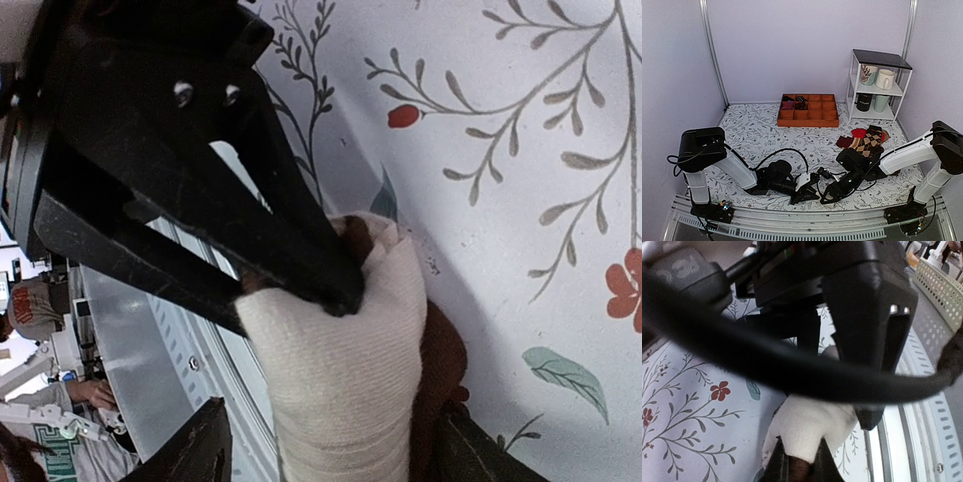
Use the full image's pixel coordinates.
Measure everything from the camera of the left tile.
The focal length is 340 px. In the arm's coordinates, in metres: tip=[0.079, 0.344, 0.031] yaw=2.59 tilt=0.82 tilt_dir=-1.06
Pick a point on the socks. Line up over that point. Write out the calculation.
Socks: at (341, 372)
Going straight down, the gripper lands at: (327, 414)
Error right in the picture ≈ 0.020 m
Error up in the picture ≈ 0.027 m
Picture right, in the arm's axes = (cos(yaw), sin(yaw)) = (cos(2.59), sin(2.59)) = (-0.852, 0.524)
Picture up, in the arm's axes = (-sin(yaw), cos(yaw)) = (-0.524, -0.852)
Move = error right · picture right + error up · picture up = 0.020 · (-0.852, 0.524) + 0.027 · (-0.524, -0.852) = (-0.031, -0.013) m
Goal = tip + move = (0.079, 0.344) + (-0.031, -0.013) = (0.048, 0.331) m
Length of the move = √((-0.031)² + (-0.013)²) = 0.034 m
Already lined up (within 0.02 m)? 0.034 ≥ 0.02, so no
